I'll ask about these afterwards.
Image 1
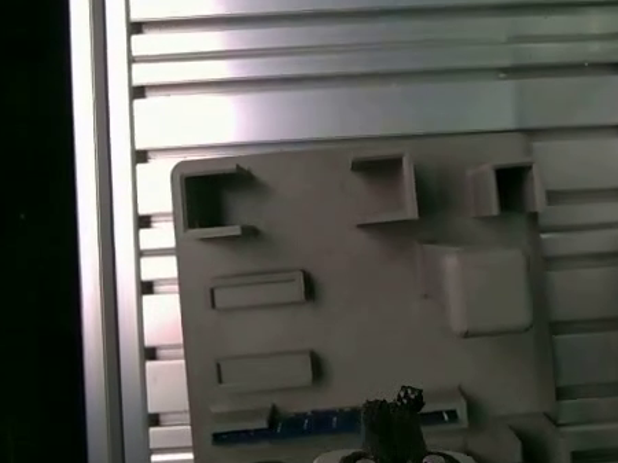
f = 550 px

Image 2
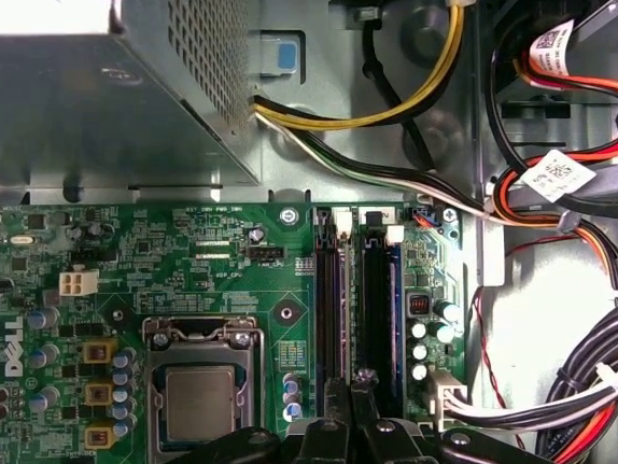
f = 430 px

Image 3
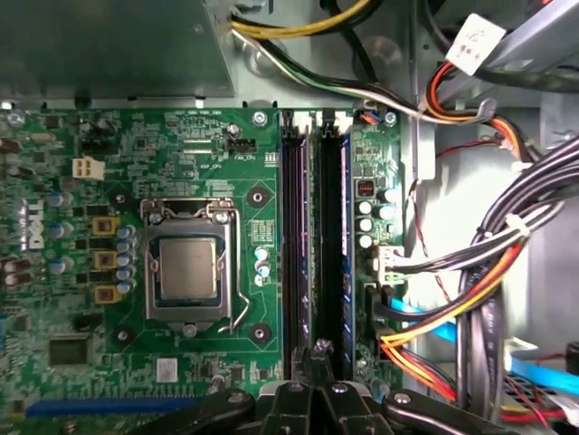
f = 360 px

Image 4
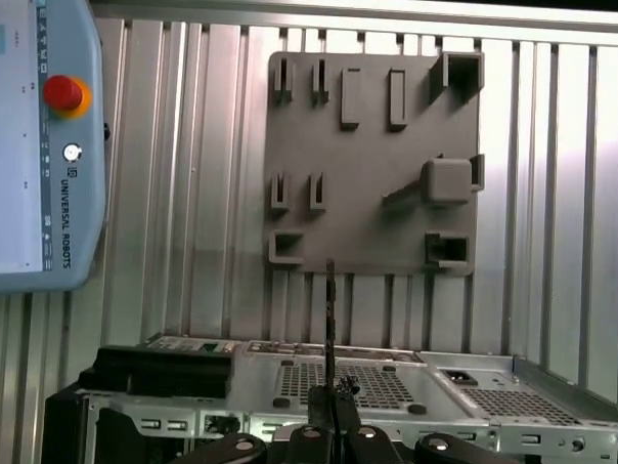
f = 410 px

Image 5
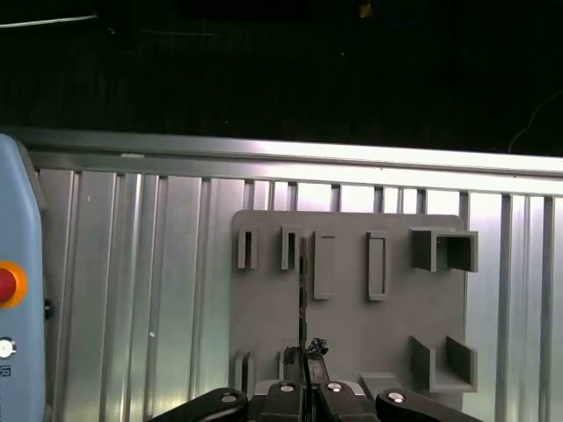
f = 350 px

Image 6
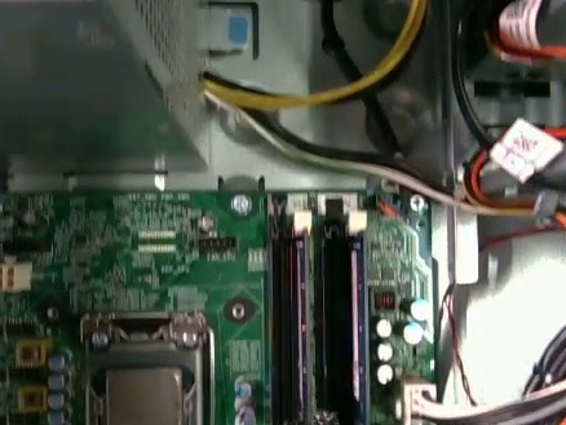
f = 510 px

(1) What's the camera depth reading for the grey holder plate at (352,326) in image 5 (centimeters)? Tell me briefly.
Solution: The depth is 30.8 cm.
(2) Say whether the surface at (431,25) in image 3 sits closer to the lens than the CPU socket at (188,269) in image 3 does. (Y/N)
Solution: Y.
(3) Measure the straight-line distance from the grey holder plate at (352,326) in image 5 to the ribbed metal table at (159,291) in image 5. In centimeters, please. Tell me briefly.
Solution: approx 17.6 cm
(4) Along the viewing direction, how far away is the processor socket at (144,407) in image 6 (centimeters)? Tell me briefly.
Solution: Its depth is about 19.6 cm.
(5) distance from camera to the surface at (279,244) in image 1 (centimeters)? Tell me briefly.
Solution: Roughly 32.6 cm.
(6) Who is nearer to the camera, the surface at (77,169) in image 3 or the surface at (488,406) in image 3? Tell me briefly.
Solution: Looks like the surface at (488,406) in image 3.
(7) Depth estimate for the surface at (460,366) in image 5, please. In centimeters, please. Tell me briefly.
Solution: I'd estimate 28.2 cm.
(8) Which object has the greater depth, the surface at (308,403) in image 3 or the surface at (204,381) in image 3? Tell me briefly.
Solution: The surface at (204,381) in image 3, it's more distant.
